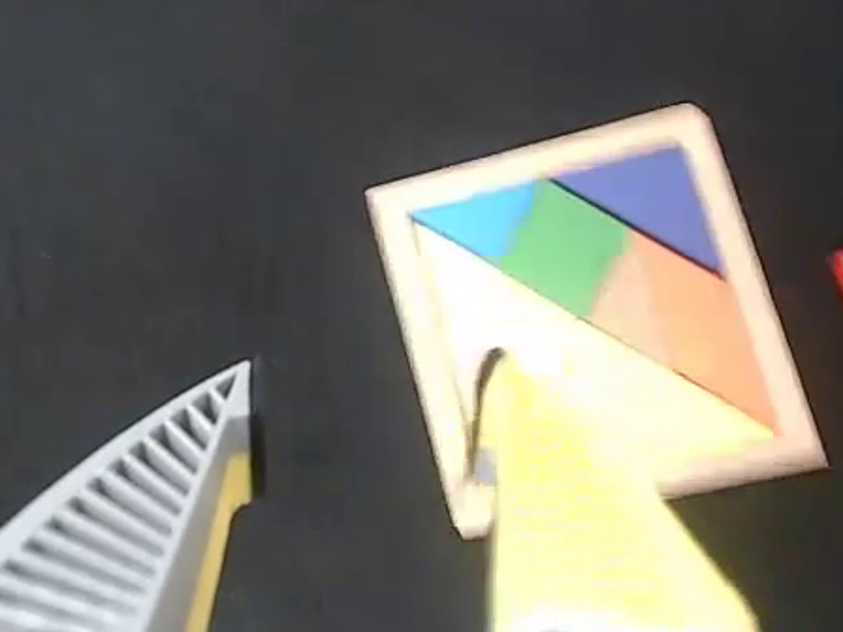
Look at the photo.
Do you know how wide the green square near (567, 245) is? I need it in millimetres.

around 33 mm

